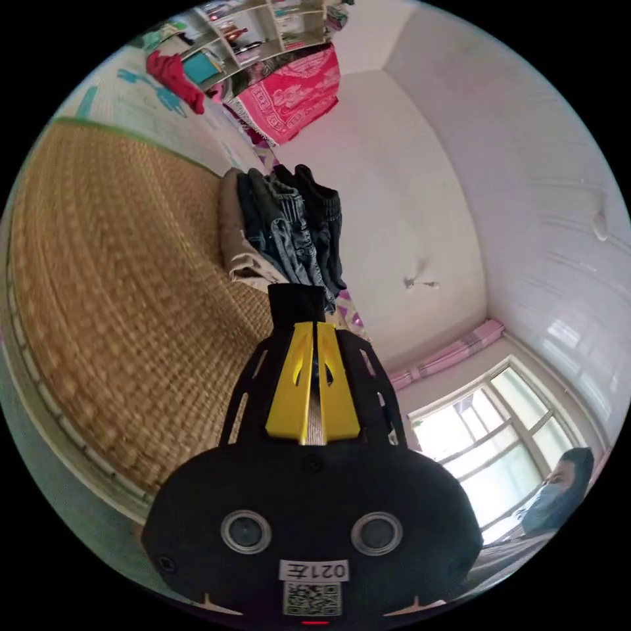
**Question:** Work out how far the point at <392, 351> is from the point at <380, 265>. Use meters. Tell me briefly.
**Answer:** roughly 1.2 m

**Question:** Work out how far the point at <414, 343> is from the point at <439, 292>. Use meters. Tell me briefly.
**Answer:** roughly 0.8 m

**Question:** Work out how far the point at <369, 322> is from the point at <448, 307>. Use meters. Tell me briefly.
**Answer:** roughly 1.1 m

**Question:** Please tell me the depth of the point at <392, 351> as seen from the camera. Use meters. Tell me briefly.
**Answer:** The point at <392, 351> sits about 2.5 m away.

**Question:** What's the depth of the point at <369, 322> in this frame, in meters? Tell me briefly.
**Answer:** The camera is 2.3 m from the point at <369, 322>.

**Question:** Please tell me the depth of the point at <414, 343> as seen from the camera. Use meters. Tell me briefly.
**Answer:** Roughly 2.4 m from the viewpoint.

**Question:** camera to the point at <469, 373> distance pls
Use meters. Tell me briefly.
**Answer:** I'd say 1.9 m.

